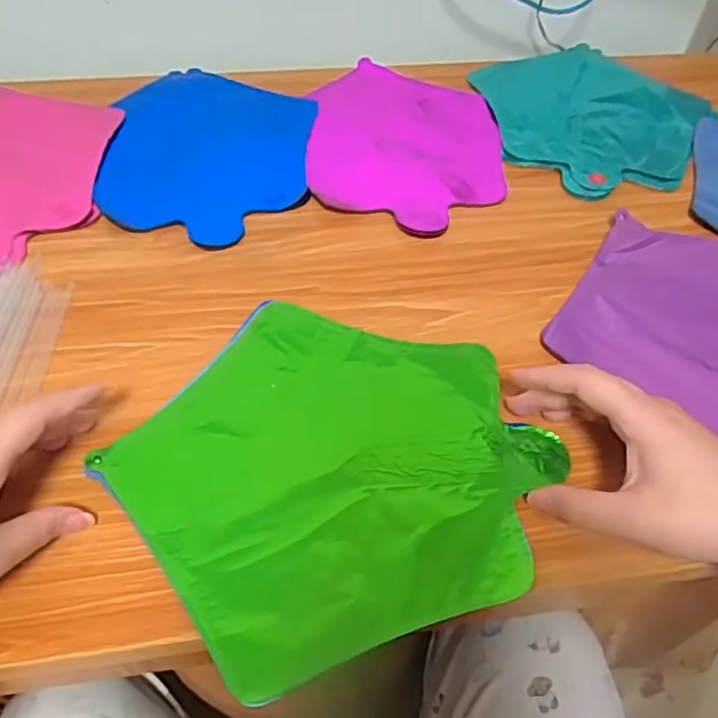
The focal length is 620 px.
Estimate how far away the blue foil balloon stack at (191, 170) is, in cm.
55.5
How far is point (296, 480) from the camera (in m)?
0.36
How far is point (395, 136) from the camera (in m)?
0.57
